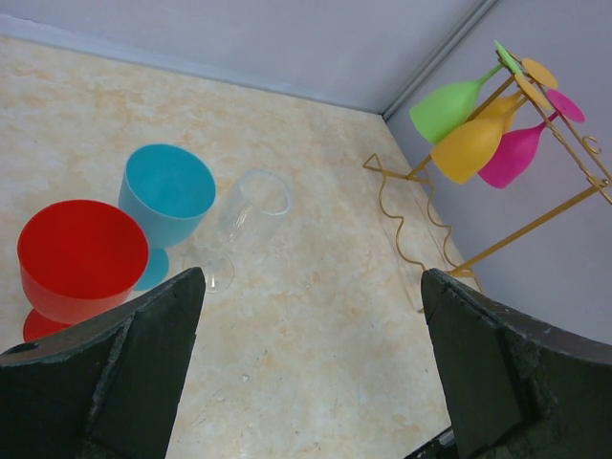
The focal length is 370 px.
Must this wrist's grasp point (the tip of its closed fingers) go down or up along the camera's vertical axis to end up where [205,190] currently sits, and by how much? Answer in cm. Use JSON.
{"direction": "up", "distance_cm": 5.8}

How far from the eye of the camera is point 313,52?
2.594 feet

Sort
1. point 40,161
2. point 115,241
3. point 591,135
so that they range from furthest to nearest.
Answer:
1. point 591,135
2. point 40,161
3. point 115,241

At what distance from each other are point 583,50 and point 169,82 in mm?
777

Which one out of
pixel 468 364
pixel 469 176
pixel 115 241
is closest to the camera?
pixel 468 364

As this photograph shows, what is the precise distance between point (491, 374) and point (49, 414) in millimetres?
94

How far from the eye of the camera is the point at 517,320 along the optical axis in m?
0.091

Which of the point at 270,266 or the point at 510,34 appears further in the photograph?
the point at 510,34

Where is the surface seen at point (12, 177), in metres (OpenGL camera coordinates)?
(-0.344, 0.061, -0.426)

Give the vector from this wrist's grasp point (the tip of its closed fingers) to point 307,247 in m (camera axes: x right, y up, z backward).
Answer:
(-0.007, -0.009, -0.462)

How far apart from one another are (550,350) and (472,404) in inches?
1.65

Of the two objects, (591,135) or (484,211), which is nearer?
(591,135)

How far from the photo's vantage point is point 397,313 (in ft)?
2.103

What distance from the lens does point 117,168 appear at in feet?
1.655

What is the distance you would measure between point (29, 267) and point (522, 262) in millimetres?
861

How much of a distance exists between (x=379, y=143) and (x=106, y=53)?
0.600 metres

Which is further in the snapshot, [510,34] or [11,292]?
[510,34]

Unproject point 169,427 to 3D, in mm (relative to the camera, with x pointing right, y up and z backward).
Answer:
(-44, -62, -115)

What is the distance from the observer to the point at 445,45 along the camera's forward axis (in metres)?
0.896

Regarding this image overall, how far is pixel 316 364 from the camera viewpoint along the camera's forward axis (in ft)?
1.657

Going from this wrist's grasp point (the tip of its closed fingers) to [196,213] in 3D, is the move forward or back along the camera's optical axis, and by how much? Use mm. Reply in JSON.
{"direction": "forward", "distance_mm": 215}

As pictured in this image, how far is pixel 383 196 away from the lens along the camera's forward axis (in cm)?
80.9

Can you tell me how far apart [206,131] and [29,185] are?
277mm

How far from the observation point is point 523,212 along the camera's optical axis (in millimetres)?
806

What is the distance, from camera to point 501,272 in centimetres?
84.7

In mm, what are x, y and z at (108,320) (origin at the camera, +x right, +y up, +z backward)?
(-51, -23, -93)

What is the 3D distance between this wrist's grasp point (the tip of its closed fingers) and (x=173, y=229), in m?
0.222
